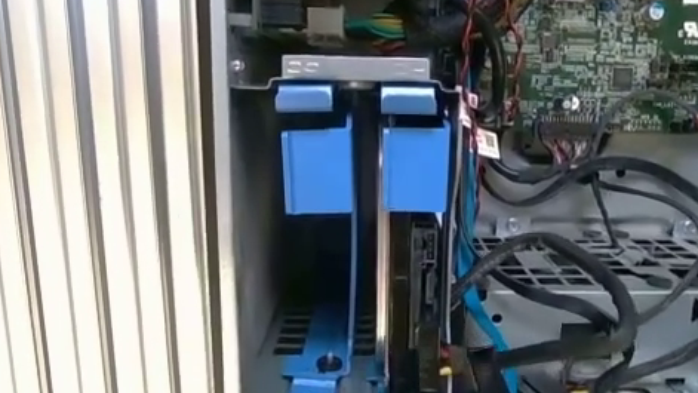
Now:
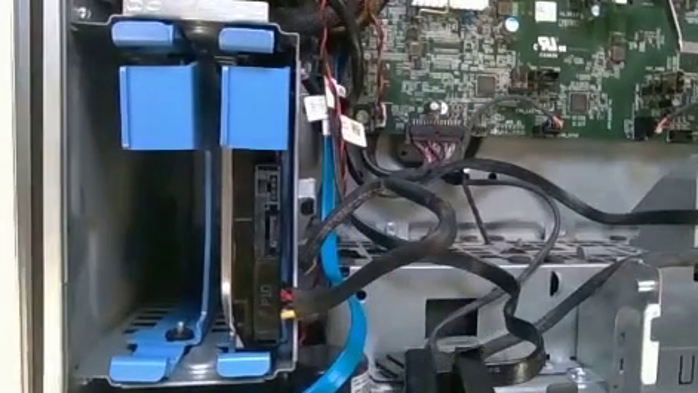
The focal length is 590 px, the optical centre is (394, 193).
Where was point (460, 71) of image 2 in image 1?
[594, 63]
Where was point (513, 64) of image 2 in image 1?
[653, 53]
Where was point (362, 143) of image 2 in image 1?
[495, 153]
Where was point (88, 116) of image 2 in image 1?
[246, 172]
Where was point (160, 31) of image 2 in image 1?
[322, 97]
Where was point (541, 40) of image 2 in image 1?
[688, 26]
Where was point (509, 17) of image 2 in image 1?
[653, 2]
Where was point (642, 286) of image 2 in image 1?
out of view
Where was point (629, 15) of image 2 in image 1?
out of view
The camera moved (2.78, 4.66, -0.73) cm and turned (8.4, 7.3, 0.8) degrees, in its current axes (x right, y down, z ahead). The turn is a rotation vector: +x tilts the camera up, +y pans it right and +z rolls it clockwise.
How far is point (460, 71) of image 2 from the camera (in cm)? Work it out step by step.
In image 1: (594, 63)
Lens distortion: small
With the camera's turn undone = (594, 63) rotated by (-8.4, -7.3, -0.8) degrees = (509, 152)
Parallax in y = 152 − 71 = 81 px
Pixels from centre = 152 − 193 = -41 px
Depth = (focal length × move down − pixels from centre × move ahead) ÷ parallax = (590 × 4.66 − (-41) × (-0.73)) ÷ 81 = (2749.4 − 29.93) ÷ 81 = 2719.47 ÷ 81 = 33.6 cm
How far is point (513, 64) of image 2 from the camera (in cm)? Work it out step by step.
In image 1: (653, 53)
Lens distortion: small
With the camera's turn undone = (653, 53) rotated by (-8.4, -7.3, -0.8) degrees = (562, 143)
Parallax in y = 143 − 64 = 79 px
Pixels from centre = 143 − 193 = -50 px
Depth = (focal length × move down − pixels from centre × move ahead) ÷ parallax = (590 × 4.66 − (-50) × (-0.73)) ÷ 79 = (2749.4 − 36.5) ÷ 79 = 2712.9 ÷ 79 = 34.3 cm
